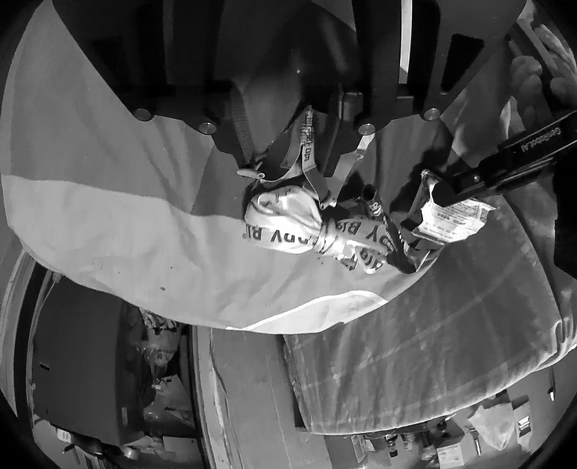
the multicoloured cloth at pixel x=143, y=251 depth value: 15.3 centimetres
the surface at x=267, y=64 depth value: 8.6 centimetres
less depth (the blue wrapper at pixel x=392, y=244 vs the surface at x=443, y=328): The blue wrapper at pixel x=392, y=244
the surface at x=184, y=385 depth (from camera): 101.7 centimetres
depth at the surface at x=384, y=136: 12.6 centimetres
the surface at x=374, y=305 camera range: 26.9 centimetres
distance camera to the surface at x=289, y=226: 13.2 centimetres
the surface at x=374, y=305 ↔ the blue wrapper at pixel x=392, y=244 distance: 14.7 centimetres
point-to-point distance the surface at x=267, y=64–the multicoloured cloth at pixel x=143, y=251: 16.3 centimetres
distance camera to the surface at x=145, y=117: 6.3 centimetres
